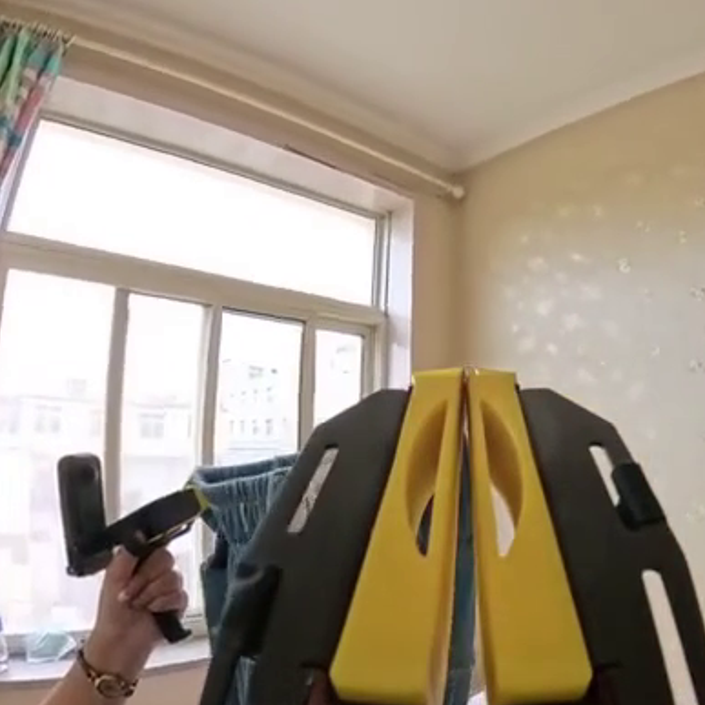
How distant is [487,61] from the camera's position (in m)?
1.81

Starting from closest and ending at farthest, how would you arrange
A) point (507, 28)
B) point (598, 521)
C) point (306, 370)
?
point (598, 521), point (507, 28), point (306, 370)

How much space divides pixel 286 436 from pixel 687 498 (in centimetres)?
155.1

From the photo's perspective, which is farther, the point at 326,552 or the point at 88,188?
the point at 88,188

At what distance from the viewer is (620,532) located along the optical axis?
69 millimetres

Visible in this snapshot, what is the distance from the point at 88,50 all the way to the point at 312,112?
37.63 inches

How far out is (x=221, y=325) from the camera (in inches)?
80.49

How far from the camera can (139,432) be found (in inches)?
70.16

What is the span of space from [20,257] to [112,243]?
1.157ft

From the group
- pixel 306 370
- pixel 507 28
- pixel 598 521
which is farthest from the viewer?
pixel 306 370

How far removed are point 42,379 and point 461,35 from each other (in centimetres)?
191.7

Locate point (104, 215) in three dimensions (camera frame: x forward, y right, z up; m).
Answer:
(1.882, -0.975, 0.526)

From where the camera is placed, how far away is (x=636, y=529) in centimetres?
7.0

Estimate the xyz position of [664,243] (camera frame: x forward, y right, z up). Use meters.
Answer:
(1.599, 1.106, 0.416)

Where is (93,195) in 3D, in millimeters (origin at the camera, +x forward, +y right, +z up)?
(1867, -1024, 604)

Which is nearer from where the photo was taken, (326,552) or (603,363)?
(326,552)

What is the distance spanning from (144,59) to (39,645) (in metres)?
2.07

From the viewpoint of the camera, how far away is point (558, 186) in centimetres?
202.8

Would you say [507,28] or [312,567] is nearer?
[312,567]

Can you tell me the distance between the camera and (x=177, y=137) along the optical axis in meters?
2.00

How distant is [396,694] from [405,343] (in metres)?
2.28

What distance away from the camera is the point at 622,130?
1779 mm

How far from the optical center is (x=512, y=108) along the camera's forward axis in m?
2.07
